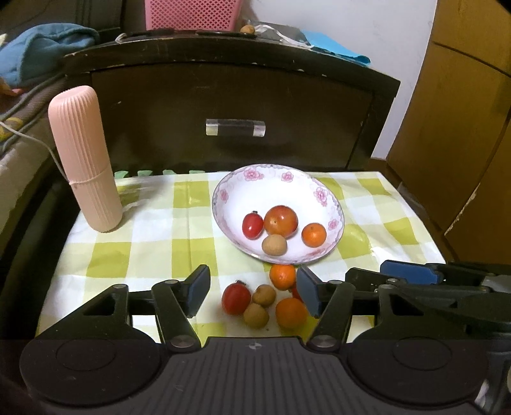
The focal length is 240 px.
> What distance separates the white floral plate from the camera in meters?
0.369 meters
> How broad is the red tomato @ (236, 297) in meters?
0.029 meters
> Depth of the red tomato @ (236, 297) from the viewer in meters?
0.234 meters
> Camera-to-matt ribbed pink cylinder range in meters?
0.162 meters
